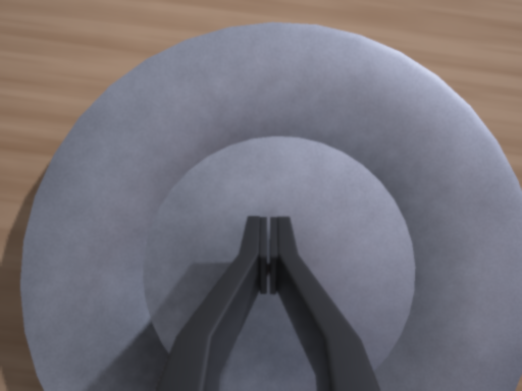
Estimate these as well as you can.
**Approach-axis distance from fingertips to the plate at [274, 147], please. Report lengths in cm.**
3.2 centimeters forward.

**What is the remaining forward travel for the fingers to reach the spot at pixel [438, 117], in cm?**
Approx. 3.4 centimeters.

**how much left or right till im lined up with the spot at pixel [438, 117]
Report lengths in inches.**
It's 2.6 inches to the right.

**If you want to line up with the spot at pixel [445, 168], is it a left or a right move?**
I'm going with right.

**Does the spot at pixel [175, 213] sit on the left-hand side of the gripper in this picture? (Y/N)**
Y.

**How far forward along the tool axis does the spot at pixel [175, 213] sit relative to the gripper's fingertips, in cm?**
1.3 centimeters along the approach axis.

